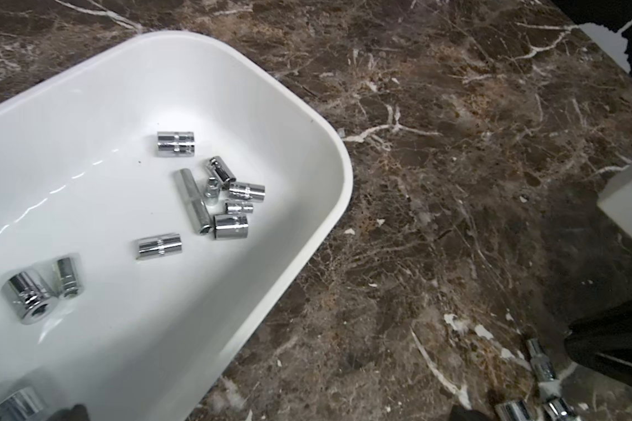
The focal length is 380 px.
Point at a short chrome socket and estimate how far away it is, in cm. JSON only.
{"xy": [158, 246], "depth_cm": 23.0}
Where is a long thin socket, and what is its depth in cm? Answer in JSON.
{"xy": [203, 222], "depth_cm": 24.3}
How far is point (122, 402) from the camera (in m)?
0.193
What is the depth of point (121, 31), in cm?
32.8
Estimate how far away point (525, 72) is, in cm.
43.7
